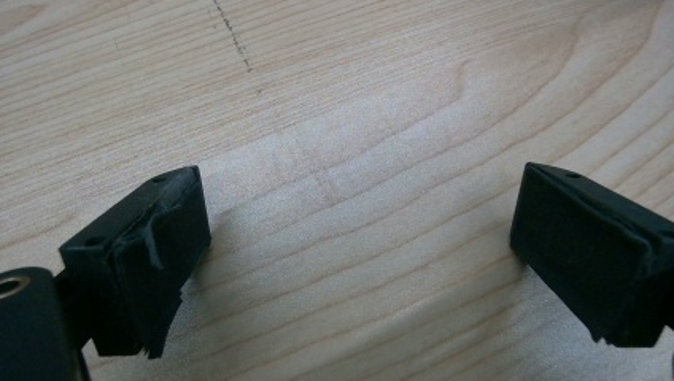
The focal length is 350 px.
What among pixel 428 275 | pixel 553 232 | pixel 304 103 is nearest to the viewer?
pixel 553 232

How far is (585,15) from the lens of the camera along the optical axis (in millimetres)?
138

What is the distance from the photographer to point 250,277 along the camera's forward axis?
0.321 feet

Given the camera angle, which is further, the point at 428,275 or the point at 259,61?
the point at 259,61

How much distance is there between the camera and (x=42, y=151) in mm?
113

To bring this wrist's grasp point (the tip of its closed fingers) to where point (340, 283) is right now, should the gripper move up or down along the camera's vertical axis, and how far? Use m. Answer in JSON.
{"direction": "down", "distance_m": 0.024}

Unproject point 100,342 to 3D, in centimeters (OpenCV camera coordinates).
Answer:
(-4.3, 2.8, 6.2)

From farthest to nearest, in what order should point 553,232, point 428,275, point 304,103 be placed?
1. point 304,103
2. point 428,275
3. point 553,232

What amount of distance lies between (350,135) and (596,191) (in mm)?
69

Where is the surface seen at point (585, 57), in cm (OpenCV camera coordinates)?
(9.4, -5.1, 13.0)

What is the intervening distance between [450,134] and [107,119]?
11.7cm

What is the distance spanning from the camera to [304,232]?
0.103 meters

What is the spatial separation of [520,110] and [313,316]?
0.098 meters

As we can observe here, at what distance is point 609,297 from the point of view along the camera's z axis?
0.209 ft

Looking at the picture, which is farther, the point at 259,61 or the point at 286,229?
the point at 259,61

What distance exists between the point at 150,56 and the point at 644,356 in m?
0.182

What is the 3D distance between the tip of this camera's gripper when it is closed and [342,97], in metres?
0.037

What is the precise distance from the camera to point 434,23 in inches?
5.36

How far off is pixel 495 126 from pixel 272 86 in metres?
0.079

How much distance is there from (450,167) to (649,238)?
5.8cm

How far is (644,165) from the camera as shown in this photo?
11.2 cm

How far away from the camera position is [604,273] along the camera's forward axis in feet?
0.212

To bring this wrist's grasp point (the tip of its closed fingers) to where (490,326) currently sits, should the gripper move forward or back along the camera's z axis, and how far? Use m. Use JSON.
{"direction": "back", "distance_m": 0.018}

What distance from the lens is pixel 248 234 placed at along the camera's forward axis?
0.337 feet

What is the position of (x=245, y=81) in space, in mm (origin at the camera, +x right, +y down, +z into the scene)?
(-33, -39, 124)

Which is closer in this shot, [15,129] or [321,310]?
[321,310]

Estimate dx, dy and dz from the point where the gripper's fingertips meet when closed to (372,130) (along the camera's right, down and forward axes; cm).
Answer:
(0.2, -2.2, 0.5)
